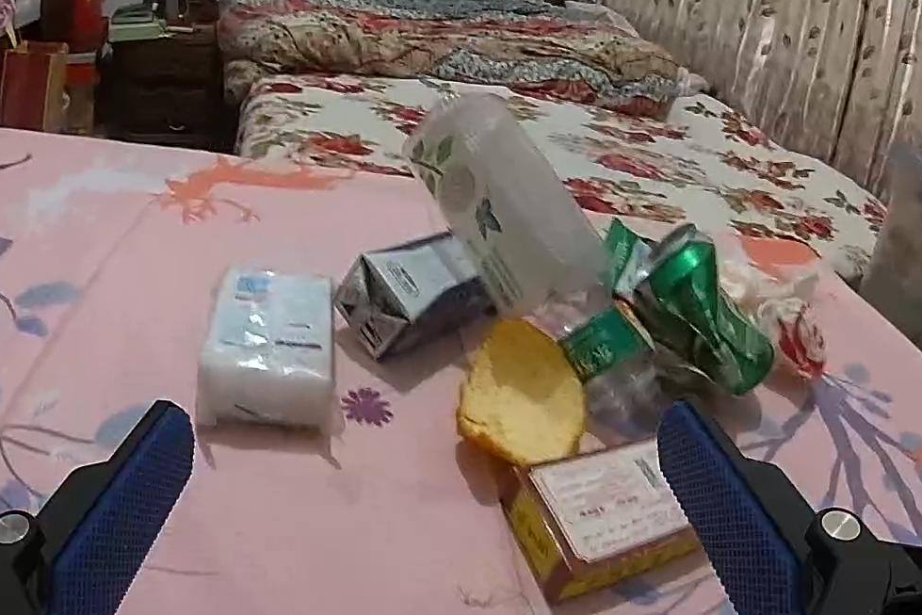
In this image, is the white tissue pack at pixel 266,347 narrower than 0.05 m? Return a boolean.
false
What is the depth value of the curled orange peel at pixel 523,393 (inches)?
The depth is 11.4 in.
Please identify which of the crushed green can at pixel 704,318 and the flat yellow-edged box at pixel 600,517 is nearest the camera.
the flat yellow-edged box
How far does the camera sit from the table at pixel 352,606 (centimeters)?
It's roughly 18.5 cm from the lens.
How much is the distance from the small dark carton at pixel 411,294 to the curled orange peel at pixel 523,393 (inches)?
Around 3.1 in, point to point.
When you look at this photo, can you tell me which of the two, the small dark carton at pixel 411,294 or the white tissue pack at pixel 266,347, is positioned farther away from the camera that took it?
That would be the small dark carton.
